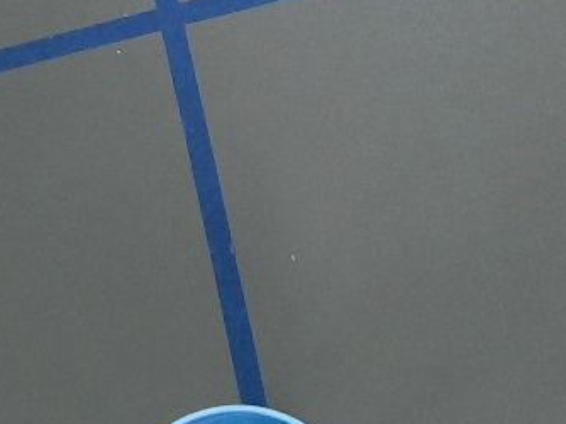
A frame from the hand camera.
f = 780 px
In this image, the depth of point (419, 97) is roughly 320 mm.
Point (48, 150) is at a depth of 325 mm.
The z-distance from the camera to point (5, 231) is 321 mm.
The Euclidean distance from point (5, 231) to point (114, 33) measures 95 mm.
